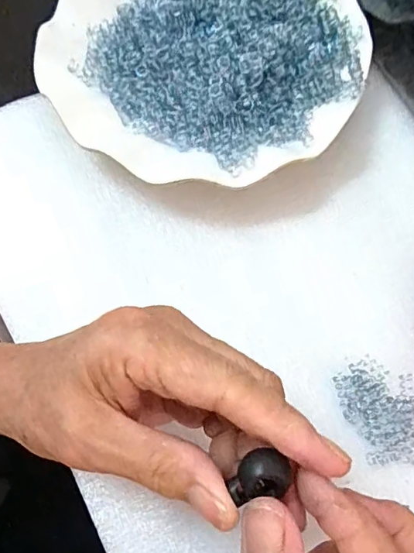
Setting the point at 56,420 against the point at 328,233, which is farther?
the point at 328,233

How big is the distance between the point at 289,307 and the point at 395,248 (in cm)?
7.2

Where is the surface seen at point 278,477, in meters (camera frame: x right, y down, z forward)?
(0.023, 0.067, 0.157)

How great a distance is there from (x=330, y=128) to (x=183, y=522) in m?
0.227

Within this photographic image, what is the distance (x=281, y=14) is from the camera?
1.085 ft

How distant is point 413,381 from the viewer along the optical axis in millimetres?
267

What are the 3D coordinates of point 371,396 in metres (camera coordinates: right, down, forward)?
(0.085, 0.065, 0.261)

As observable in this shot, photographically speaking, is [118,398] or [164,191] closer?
[118,398]

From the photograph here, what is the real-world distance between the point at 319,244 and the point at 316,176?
4.3cm

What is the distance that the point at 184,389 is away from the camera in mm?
166

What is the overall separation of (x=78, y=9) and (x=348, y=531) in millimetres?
332

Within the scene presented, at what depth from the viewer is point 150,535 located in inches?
9.09

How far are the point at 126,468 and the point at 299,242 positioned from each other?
0.180 m

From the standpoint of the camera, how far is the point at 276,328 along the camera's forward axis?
0.283m

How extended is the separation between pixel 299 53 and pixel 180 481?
253 millimetres

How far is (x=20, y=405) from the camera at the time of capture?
0.190 m

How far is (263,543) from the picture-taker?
145 mm

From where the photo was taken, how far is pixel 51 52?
32.7 centimetres

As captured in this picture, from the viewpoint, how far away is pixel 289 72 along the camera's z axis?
31.8 centimetres

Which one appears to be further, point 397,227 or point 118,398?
point 397,227

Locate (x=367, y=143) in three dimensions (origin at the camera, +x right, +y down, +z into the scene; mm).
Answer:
(96, -73, 338)
